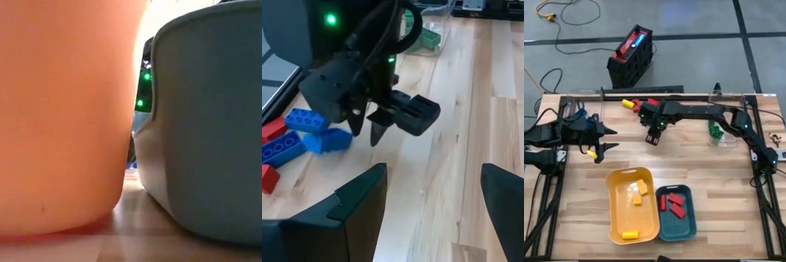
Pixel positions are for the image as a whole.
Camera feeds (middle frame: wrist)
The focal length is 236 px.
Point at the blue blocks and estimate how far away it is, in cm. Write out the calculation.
Pixel: (296, 136)
Edge pixels: (274, 139), (285, 163)
Size in the image = √((285 − 274)² + (163 − 139)²) = 26 px
Real size ≈ 4.0 cm
Distance = focal length × real size ÷ size in the image = 236 × 4.0 ÷ 26 = 36.3 cm
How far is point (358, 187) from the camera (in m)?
0.078
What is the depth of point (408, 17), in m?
0.451
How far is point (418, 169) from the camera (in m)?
0.332
